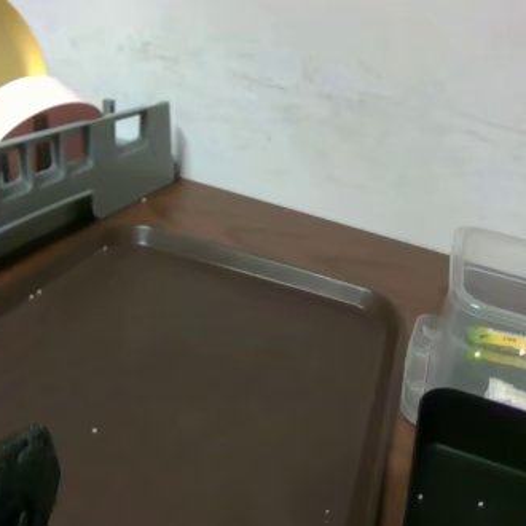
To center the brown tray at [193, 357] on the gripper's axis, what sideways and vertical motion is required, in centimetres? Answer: left: 8.1 centimetres / down: 13.2 centimetres
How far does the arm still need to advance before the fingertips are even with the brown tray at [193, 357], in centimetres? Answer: approximately 24.5 centimetres
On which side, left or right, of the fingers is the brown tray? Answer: left
